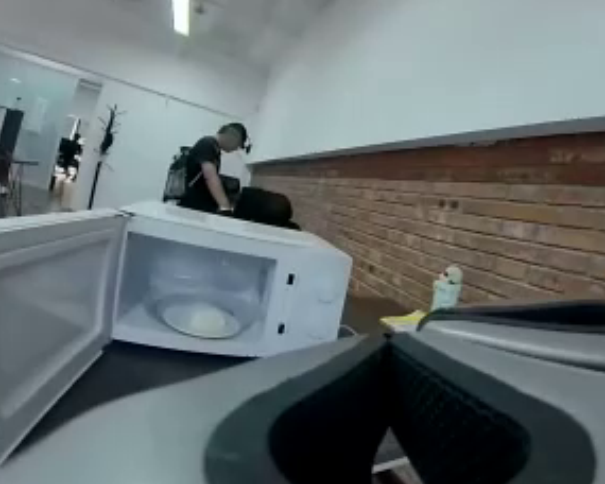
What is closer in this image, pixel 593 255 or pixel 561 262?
pixel 593 255

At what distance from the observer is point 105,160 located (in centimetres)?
429.0

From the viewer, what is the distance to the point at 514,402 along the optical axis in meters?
0.060

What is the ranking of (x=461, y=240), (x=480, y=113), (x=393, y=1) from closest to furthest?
1. (x=480, y=113)
2. (x=461, y=240)
3. (x=393, y=1)

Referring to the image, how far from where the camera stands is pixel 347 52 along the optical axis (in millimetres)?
1956

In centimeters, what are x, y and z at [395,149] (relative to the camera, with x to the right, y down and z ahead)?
(42.7, -42.7, 140.4)

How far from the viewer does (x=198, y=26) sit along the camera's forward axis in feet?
12.757

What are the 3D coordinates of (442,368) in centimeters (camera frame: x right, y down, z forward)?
(3.8, 3.7, 8.4)

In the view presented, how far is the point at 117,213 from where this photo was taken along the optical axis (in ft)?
1.760

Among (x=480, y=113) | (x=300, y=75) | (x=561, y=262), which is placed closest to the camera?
(x=561, y=262)

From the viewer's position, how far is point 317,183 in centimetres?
237.6

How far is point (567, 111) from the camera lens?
1.834 ft

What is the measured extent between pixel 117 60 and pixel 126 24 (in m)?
0.572

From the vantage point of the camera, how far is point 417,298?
4.036 feet

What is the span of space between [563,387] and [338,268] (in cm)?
58.6

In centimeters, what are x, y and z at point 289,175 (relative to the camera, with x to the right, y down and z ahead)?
(-13.3, -63.3, 306.7)

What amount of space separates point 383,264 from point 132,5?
17.172 ft

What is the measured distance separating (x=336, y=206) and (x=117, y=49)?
4344mm

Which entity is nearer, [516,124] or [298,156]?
[516,124]

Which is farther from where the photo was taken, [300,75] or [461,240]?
[300,75]

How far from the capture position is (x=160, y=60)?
4.252m

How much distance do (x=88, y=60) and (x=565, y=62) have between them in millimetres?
5474

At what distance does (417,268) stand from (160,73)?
15.523ft
